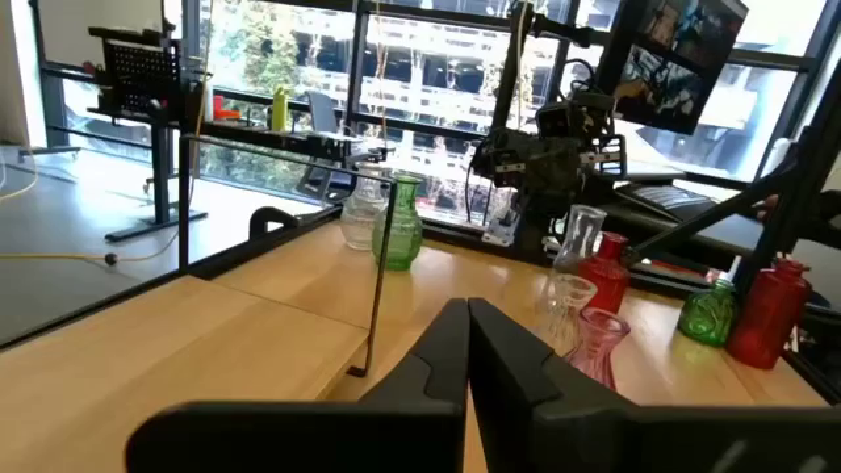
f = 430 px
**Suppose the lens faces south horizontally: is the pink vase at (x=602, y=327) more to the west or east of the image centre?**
West.

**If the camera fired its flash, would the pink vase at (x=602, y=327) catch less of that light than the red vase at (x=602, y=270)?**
No.

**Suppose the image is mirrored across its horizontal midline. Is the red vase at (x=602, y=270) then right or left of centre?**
Right.

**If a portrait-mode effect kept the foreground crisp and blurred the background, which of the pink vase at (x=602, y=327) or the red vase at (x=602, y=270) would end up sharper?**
The pink vase.

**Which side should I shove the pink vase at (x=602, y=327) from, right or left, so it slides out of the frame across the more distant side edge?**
Right.

